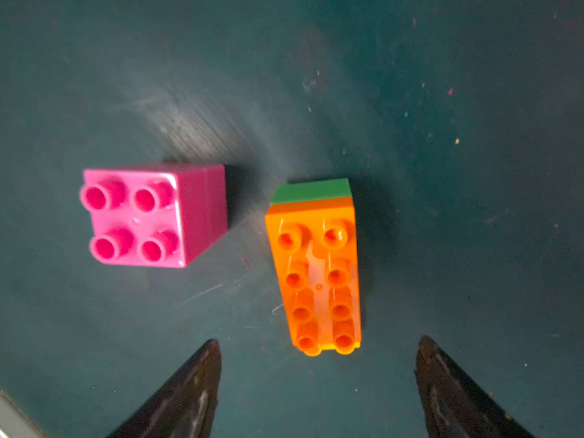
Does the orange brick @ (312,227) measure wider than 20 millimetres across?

Yes.

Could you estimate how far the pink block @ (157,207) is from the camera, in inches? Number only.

3.1

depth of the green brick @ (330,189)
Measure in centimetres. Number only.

10.6

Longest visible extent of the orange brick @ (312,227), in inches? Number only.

2.6

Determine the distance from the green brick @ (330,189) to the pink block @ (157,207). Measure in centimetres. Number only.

6.5

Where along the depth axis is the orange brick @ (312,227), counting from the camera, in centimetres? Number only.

9.3

